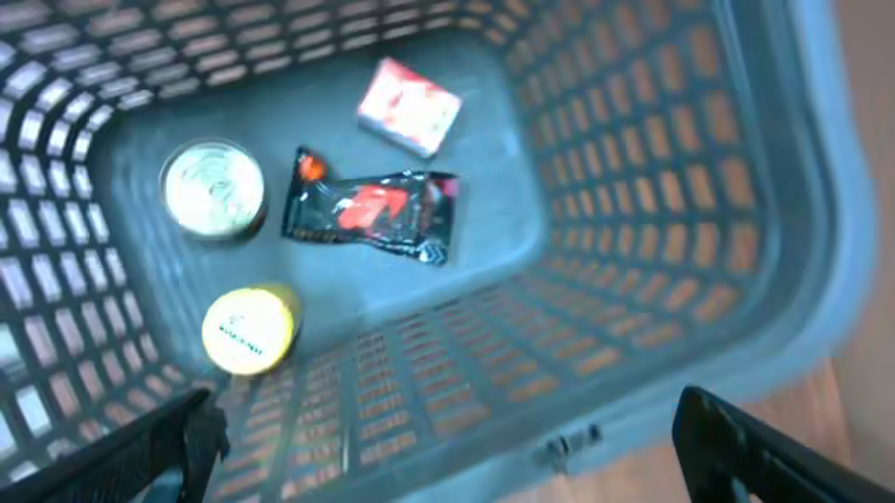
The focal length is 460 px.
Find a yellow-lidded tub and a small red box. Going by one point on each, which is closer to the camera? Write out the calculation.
Yellow-lidded tub: at (249, 330), depth ≈ 30.3 cm
Small red box: at (409, 108), depth ≈ 37.5 cm
Comparison: 30.3 < 37.5
Closer to the camera: yellow-lidded tub
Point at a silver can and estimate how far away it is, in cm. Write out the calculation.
Position in the image: (211, 186)
Edge pixels: (213, 141), (213, 238)
Span in the image = 238 - 141 = 97 px
Physical span ≈ 7.5 cm
Distance from the camera = focal length × physical span / span in the image = 460 × 7.5 / 97 = 35.6 cm
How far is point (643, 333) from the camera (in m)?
0.251
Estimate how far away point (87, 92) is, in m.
0.298
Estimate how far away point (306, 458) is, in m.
0.241
